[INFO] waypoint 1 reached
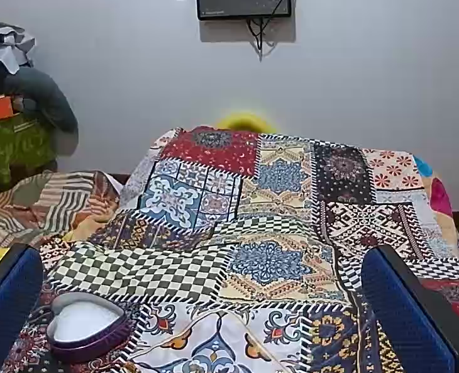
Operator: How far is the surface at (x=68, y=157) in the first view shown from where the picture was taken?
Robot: From where the picture was taken, the surface at (x=68, y=157) in the first view shown is about 1980 mm away.
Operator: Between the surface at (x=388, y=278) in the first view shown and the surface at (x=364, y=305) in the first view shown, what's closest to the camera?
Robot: Out of the surface at (x=388, y=278) in the first view shown and the surface at (x=364, y=305) in the first view shown, closest to the camera is the surface at (x=388, y=278) in the first view shown.
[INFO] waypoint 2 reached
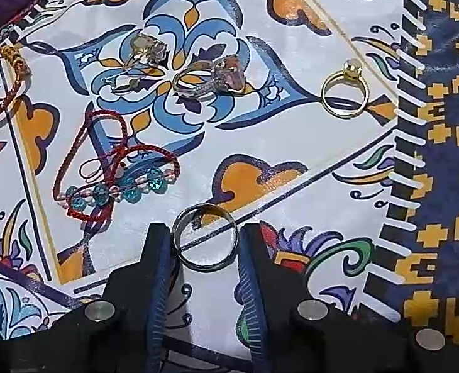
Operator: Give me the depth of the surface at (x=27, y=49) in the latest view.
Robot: The camera sees the surface at (x=27, y=49) in the latest view at a depth of 170 mm.
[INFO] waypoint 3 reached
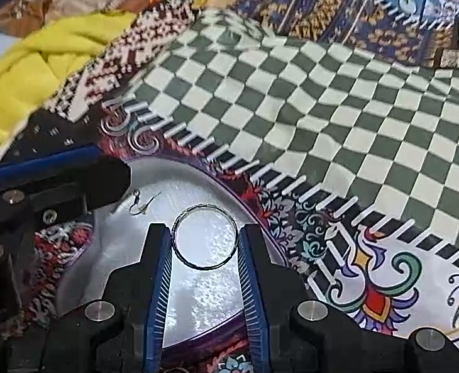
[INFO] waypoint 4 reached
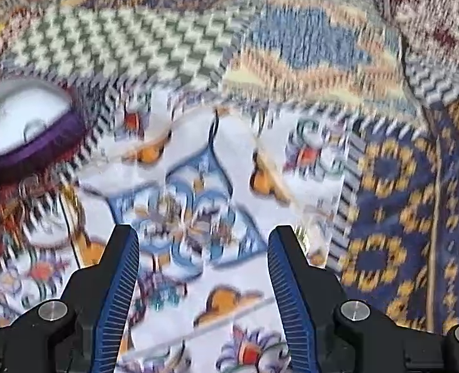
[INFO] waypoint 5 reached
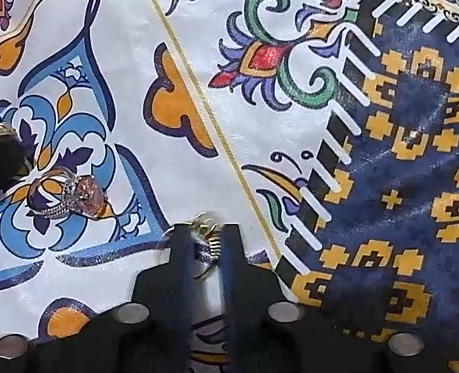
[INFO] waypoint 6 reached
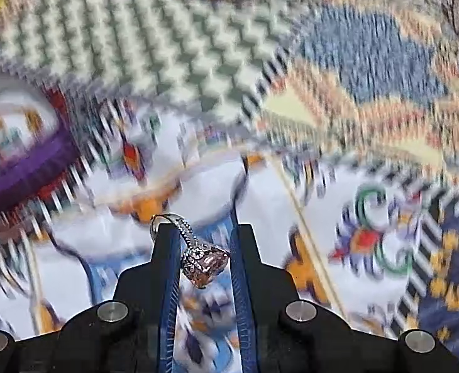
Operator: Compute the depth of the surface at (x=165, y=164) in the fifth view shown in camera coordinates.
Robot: Seen from the camera, the surface at (x=165, y=164) in the fifth view shown lies at a depth of 132 mm.
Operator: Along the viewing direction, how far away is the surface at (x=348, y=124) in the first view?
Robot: The z-distance from the camera to the surface at (x=348, y=124) in the first view is 1645 mm.
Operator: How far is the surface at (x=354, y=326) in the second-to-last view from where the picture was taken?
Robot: From the lens, the surface at (x=354, y=326) in the second-to-last view is about 99 mm away.
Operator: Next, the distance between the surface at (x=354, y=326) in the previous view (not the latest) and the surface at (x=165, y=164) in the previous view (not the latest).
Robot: Going straight from the surface at (x=354, y=326) in the previous view (not the latest) to the surface at (x=165, y=164) in the previous view (not the latest) covers 80 mm.
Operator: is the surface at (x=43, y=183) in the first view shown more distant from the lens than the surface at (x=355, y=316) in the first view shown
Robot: Yes
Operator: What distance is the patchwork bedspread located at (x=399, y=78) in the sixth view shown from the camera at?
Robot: The patchwork bedspread located at (x=399, y=78) in the sixth view shown lies at roughly 258 mm from the camera.
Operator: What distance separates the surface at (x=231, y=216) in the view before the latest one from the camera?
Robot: The picture puts the surface at (x=231, y=216) in the view before the latest one at a depth of 127 mm.
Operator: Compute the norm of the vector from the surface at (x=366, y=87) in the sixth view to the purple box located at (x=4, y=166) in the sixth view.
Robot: The purple box located at (x=4, y=166) in the sixth view lies at a distance from the surface at (x=366, y=87) in the sixth view of about 232 mm.
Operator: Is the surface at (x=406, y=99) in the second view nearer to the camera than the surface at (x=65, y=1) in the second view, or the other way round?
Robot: Between the surface at (x=65, y=1) in the second view and the surface at (x=406, y=99) in the second view, the one more in the foreground is the surface at (x=406, y=99) in the second view.
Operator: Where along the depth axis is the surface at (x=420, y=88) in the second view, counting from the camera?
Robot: The camera depth at the surface at (x=420, y=88) in the second view is 142 mm.
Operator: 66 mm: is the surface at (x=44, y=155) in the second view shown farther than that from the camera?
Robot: Yes
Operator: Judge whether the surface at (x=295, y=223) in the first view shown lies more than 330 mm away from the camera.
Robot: Yes
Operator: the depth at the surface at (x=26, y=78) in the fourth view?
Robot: The range from the camera to the surface at (x=26, y=78) in the fourth view is 306 mm.
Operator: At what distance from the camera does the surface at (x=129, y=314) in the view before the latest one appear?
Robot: Seen from the camera, the surface at (x=129, y=314) in the view before the latest one lies at a depth of 79 mm.
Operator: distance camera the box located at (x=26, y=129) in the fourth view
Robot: From the look of it, the box located at (x=26, y=129) in the fourth view is 278 mm from the camera.
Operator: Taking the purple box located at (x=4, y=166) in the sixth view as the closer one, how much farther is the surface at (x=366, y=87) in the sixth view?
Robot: The extra depth of the surface at (x=366, y=87) in the sixth view over the purple box located at (x=4, y=166) in the sixth view is 53 mm.
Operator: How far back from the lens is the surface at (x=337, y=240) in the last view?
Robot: The surface at (x=337, y=240) in the last view appears at a camera distance of 186 mm.
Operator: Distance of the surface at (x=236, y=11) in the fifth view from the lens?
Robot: Along the camera's viewing axis, the surface at (x=236, y=11) in the fifth view is 128 mm out.
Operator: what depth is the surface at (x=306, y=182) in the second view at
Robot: The surface at (x=306, y=182) in the second view sits 133 mm from the camera.
